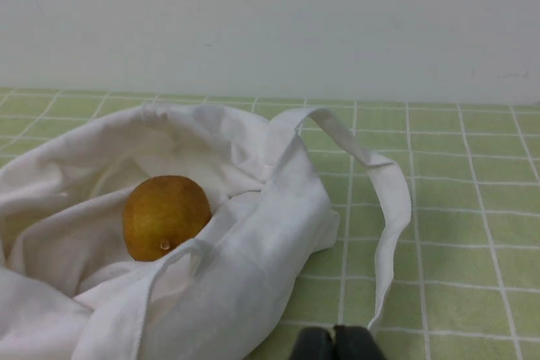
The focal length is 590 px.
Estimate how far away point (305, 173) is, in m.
0.341
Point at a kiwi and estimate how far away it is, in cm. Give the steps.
Pixel: (165, 216)
Edge pixels: (124, 237), (201, 188)
Apparent size = √((201 − 124)² + (237 − 188)²) = 91 px
Real size ≈ 5.3 cm
Distance = focal length × real size ÷ apparent size = 590 × 5.3 ÷ 91 = 34.4 cm
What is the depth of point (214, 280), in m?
0.261
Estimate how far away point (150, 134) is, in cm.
37.5
